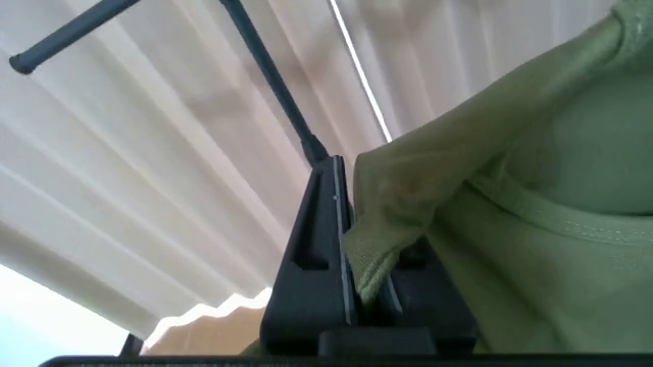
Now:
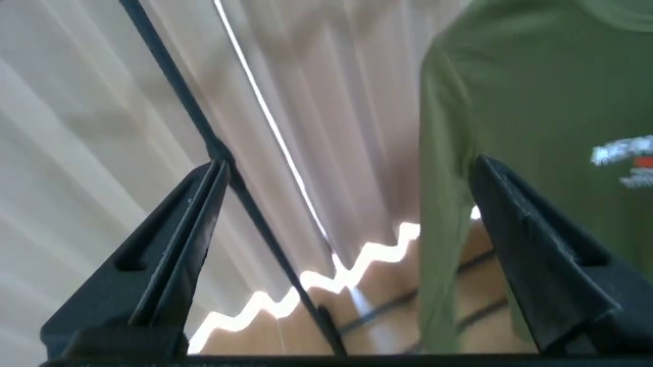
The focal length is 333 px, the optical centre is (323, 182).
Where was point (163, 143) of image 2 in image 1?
[268, 124]
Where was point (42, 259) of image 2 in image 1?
[172, 215]
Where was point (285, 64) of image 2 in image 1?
[394, 44]
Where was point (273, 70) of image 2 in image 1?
[381, 51]
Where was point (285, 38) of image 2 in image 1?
[396, 14]
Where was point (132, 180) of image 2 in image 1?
[240, 156]
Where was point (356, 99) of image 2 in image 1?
[476, 81]
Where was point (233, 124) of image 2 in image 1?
[334, 108]
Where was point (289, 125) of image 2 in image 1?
[393, 110]
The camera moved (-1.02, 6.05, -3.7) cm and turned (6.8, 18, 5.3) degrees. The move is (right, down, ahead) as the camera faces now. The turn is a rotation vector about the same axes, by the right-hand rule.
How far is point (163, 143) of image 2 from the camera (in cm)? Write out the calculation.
In image 1: (268, 124)
Lens distortion: small
With the camera's turn undone = (268, 124) rotated by (-6.8, -18, -5.3) degrees = (148, 171)
Parallax in y = 171 - 143 = 28 px
Pixels from centre = 171 - 182 = -11 px
Depth = (focal length × move down - pixels from centre × move ahead) / parallax = (333 × 6.05 - (-11) × (-3.7)) / 28 = (2014.65 - 40.7) / 28 = 1973.95 / 28 = 70.5 cm
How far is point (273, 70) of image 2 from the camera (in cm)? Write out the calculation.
In image 1: (381, 51)
Lens distortion: small
With the camera's turn undone = (381, 51) rotated by (-6.8, -18, -5.3) degrees = (265, 95)
Parallax in y = 95 - 70 = 25 px
Pixels from centre = 95 - 182 = -87 px
Depth = (focal length × move down - pixels from centre × move ahead) / parallax = (333 × 6.05 - (-87) × (-3.7)) / 25 = (2014.65 - 321.9) / 25 = 1692.75 / 25 = 67.7 cm
